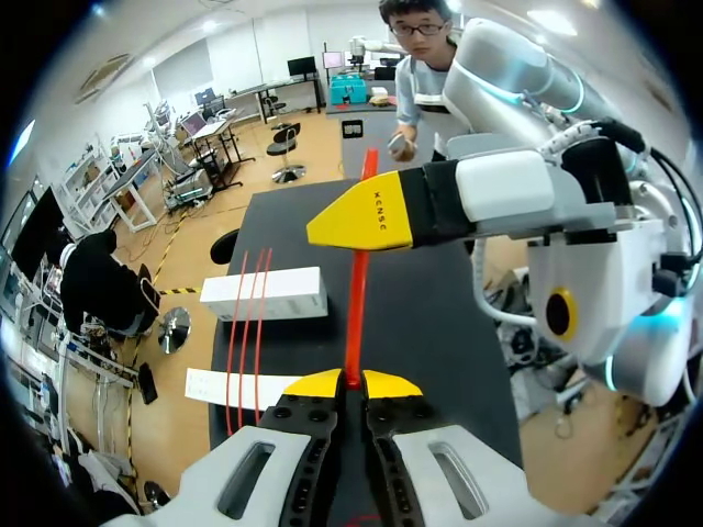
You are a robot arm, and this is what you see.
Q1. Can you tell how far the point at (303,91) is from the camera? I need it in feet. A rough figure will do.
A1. 11 feet

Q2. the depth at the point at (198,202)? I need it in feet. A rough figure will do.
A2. 7 feet

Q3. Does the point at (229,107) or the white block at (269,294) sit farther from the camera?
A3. The point at (229,107)

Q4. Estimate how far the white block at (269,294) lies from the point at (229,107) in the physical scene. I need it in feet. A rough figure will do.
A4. 16 feet

